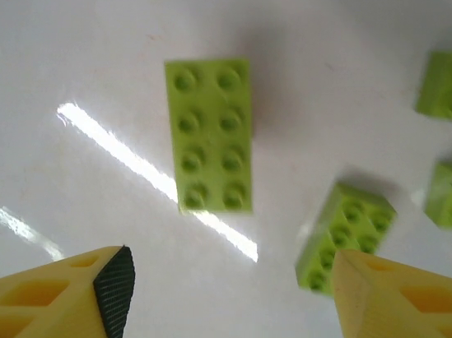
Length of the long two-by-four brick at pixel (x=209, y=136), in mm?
approximately 60 mm
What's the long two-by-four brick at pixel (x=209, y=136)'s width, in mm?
approximately 30 mm
